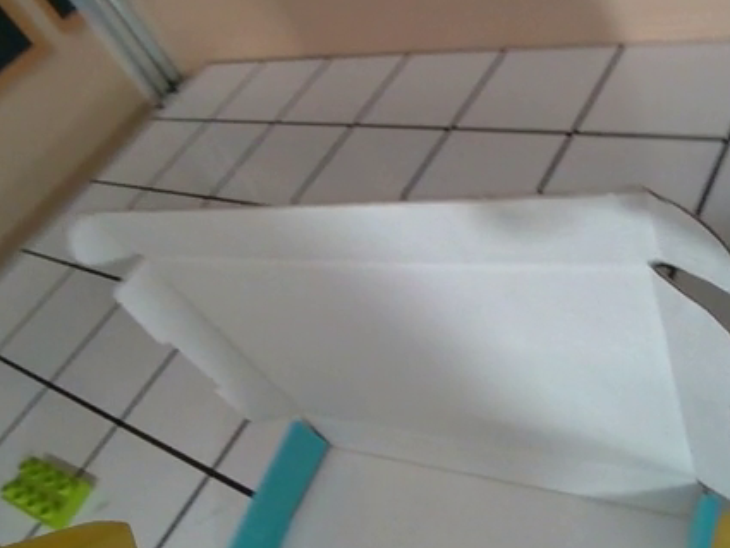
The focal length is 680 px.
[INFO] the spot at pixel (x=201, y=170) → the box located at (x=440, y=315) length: 18.8in
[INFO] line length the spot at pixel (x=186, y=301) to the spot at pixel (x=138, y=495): 7.1in
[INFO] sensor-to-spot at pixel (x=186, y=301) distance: 11.2in
